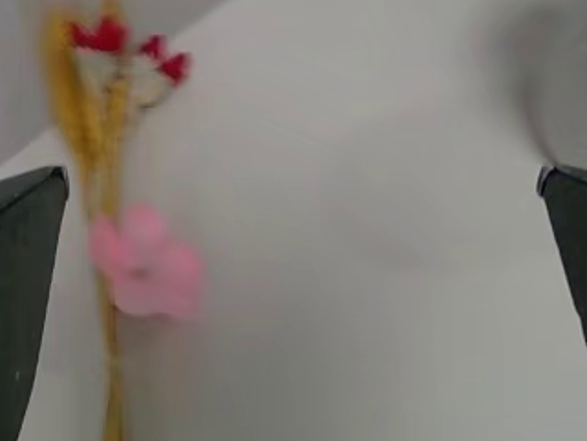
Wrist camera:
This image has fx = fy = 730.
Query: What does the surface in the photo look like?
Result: Plain, smooth and whitish
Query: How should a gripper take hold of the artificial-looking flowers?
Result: Gently, by the stems
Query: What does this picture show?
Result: A blurry view between two dark gripper fingers shows pink and red flowers with yellowish stems on a pale surface, with a blurred grey shape at the upper right.
Query: What's the z-distance of the spot at (196, 311) from the camera in mm?
Result: 246 mm.
Query: Distance of the spot at (19, 81) from the lens in mm?
Result: 303 mm.
Query: From this vantage point, how far off is the slim bouquet at pixel (112, 247) in mm?
Result: 239 mm.
Query: Please determine how far apart the slim bouquet at pixel (112, 247) and the spot at (202, 224) are. Answer in mm.
Result: 37 mm.
